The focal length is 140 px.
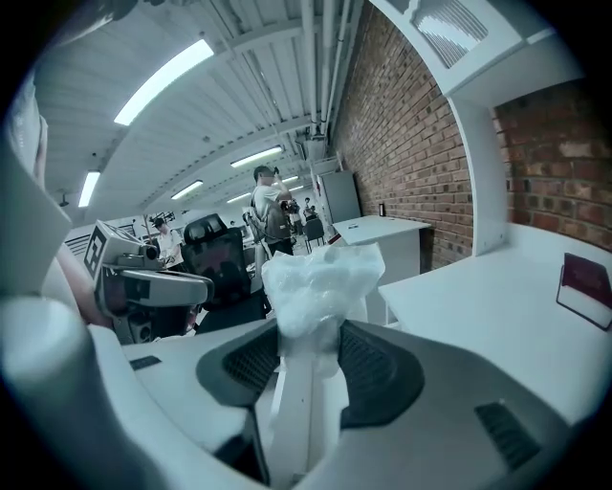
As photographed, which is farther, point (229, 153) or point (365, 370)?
point (229, 153)

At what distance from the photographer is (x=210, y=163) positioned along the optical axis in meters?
2.567

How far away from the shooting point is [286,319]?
0.087 metres

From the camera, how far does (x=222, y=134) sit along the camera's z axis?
2091 mm

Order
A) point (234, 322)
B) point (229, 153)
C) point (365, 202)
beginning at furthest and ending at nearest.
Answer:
1. point (229, 153)
2. point (365, 202)
3. point (234, 322)

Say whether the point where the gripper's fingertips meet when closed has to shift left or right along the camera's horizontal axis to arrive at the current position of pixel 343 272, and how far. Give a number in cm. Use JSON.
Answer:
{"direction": "right", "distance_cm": 3.2}

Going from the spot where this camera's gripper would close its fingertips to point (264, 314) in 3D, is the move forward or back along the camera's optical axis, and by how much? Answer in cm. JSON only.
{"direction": "forward", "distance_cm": 77.0}

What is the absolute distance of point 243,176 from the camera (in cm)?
377.6

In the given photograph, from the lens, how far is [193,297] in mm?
117

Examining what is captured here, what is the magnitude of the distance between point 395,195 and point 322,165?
1980 millimetres

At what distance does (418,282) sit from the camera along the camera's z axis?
324mm

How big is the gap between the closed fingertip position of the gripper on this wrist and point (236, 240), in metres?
1.093

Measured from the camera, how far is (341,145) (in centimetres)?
230.6

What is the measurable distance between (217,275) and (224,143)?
294.1 cm

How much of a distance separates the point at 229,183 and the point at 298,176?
205.6 centimetres

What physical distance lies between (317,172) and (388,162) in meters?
2.019

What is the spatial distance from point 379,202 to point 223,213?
13.802 feet

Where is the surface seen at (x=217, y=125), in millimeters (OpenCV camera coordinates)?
(-1567, -2135, 1821)

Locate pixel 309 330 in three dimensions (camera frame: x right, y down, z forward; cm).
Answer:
(0.1, 5.2, 8.4)

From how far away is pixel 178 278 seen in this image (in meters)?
0.113

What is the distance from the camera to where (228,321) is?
0.845 meters

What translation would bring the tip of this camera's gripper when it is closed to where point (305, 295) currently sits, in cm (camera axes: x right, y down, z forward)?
(0.6, -2.1, -1.2)

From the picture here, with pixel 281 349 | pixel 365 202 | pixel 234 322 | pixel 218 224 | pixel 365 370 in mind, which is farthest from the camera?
pixel 365 202

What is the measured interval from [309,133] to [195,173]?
111.65 inches

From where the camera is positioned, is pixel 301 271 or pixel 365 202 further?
pixel 365 202

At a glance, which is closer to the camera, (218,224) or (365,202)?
(218,224)

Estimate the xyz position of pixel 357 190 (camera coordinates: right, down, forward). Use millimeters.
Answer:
(858, -991, 2325)
